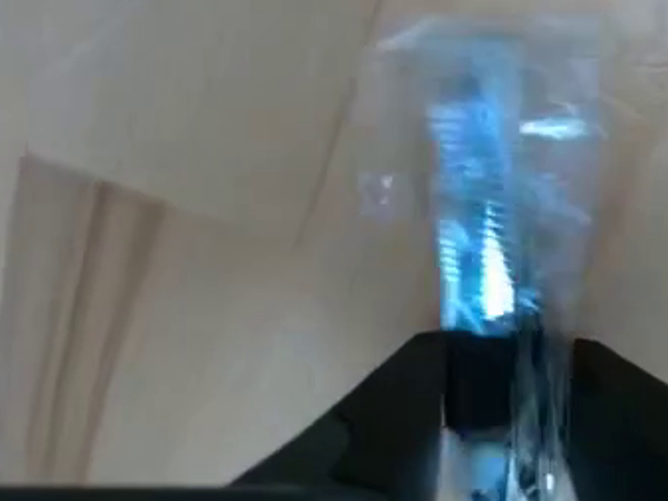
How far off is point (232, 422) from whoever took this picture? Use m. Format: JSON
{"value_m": 0.105}
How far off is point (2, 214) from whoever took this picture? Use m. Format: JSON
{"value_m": 0.095}
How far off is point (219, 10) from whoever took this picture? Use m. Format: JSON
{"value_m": 0.079}
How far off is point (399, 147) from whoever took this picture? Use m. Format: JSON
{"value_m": 0.081}
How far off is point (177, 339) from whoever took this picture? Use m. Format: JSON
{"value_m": 0.100}
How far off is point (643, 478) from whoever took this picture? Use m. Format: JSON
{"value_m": 0.067}
